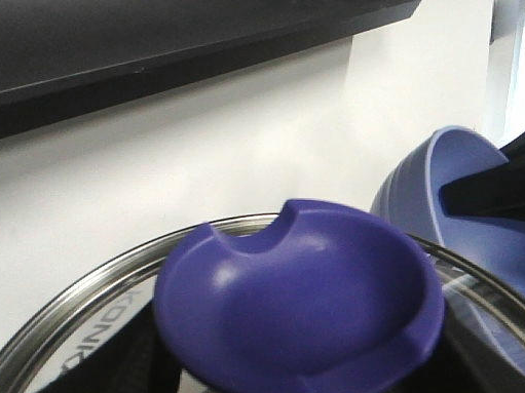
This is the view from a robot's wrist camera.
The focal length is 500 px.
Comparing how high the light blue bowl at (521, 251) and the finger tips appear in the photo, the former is higher.
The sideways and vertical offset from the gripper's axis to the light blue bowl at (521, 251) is 0.141 m to the right and 0.077 m down.
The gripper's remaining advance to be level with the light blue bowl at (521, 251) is 0.181 m.
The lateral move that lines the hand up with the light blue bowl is 0.141 m to the right.
